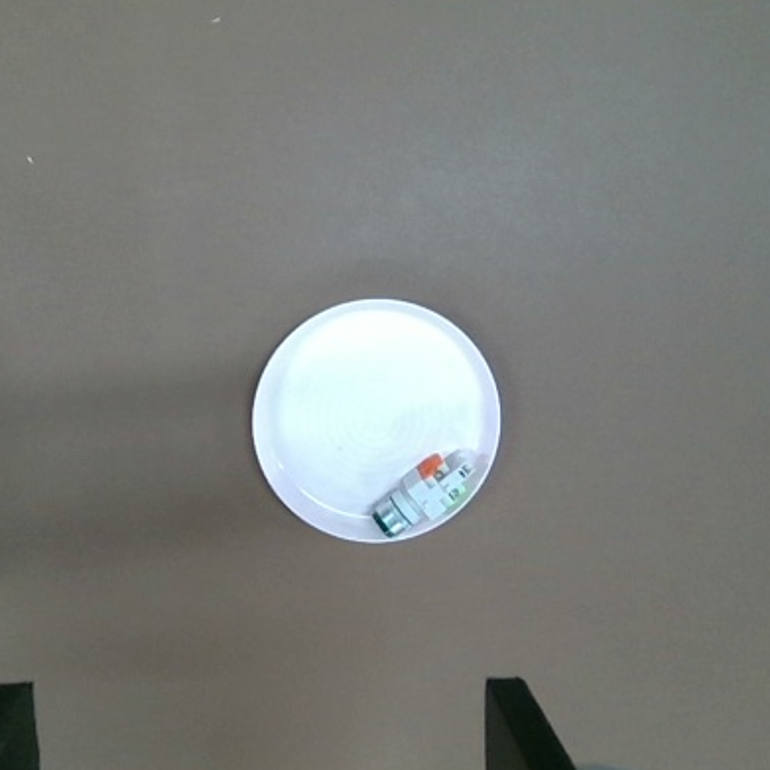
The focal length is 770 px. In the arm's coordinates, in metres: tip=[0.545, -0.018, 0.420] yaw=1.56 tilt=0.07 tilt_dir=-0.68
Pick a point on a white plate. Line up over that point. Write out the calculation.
White plate: at (375, 385)
Going straight down, the gripper lands at: (315, 402)
Gap right in the image ≈ 0.045 m
Gap up in the image ≈ 0.012 m
Image right, in the arm's axes = (cos(yaw), sin(yaw)) = (cos(1.56), sin(1.56)) = (0.011, 1.000)
Image up, in the arm's axes = (-sin(yaw), cos(yaw)) = (-1.000, 0.011)
Move = gap right × image right + gap up × image up = 0.045 × (0.011, 1.000) + 0.012 × (-1.000, 0.011) = (-0.012, 0.045) m
New position = tip + move = (0.545, -0.018) + (-0.012, 0.045) = (0.533, 0.027) m
Distance to move = √((-0.012)² + 0.045²) = 0.047 m
Lined up before the move (within 0.02 m)? 0.047 ≥ 0.02, so no
